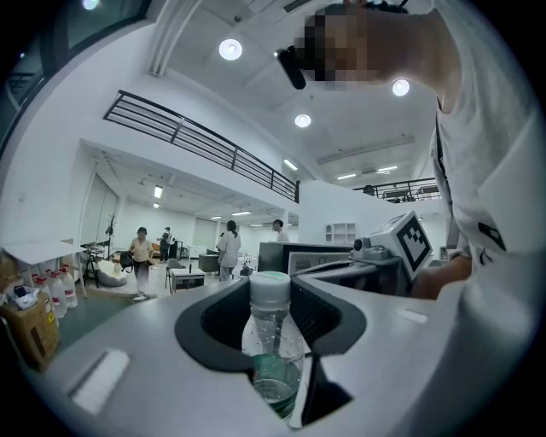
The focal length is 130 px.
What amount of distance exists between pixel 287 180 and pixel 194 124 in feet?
12.108

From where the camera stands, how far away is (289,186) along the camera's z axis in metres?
5.179

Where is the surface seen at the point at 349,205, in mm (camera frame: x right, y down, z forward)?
(2594, -331, 3777)

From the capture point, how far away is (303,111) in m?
3.899

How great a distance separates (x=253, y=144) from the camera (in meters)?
3.854

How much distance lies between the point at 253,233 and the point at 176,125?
6.954 meters

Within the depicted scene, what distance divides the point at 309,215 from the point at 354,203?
1.635m

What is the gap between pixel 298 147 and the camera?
18.310 feet

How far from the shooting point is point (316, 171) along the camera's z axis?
6741mm

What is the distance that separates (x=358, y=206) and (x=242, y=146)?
3.991 metres

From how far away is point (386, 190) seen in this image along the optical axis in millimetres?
4554

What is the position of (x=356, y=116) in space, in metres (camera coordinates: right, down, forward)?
(3.277, -3.733, 3.595)

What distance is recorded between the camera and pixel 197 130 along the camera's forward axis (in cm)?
244.5

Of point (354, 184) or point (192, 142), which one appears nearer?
point (192, 142)

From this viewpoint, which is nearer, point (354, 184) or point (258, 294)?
point (258, 294)

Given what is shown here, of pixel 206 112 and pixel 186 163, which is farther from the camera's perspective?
pixel 206 112

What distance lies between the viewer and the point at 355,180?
23.679 feet
